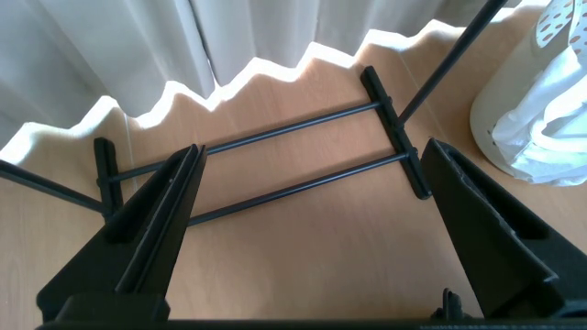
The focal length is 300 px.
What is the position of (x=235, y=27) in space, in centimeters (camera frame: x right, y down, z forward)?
(-12.6, -31.4, 68.7)

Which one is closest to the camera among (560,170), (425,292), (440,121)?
(560,170)

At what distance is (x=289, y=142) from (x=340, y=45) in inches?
12.78

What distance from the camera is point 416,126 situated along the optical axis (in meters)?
0.846

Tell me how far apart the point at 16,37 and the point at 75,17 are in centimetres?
13.2

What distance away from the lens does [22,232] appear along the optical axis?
0.719m

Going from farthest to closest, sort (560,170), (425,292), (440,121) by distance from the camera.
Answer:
(440,121), (425,292), (560,170)

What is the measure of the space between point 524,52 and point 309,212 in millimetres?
582

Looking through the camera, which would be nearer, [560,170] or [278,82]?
[560,170]

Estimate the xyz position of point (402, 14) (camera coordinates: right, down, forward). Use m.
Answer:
(0.319, -0.429, 0.849)

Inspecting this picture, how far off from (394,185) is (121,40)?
707 millimetres

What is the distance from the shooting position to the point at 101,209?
0.680m

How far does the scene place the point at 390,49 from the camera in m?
0.948

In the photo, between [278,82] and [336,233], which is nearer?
[336,233]

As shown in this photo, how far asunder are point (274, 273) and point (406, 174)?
0.421 metres

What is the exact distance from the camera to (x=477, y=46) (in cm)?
96.8

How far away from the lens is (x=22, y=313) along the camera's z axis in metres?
0.652

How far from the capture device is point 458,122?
854 mm

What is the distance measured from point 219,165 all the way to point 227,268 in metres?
0.259

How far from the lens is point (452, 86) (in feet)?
2.964

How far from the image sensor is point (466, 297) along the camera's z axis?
0.684m

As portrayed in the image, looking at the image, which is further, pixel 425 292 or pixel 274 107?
pixel 274 107

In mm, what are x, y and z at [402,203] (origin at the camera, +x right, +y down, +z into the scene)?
(285, 98, 761)
